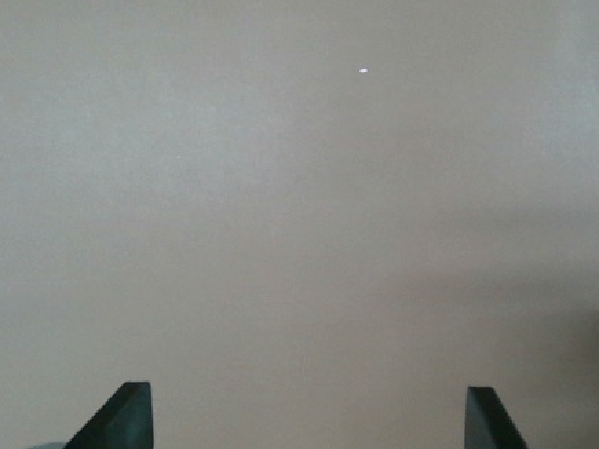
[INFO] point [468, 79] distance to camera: 58.9 cm
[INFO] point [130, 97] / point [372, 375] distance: 43.1 cm
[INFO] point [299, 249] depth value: 62.8 cm
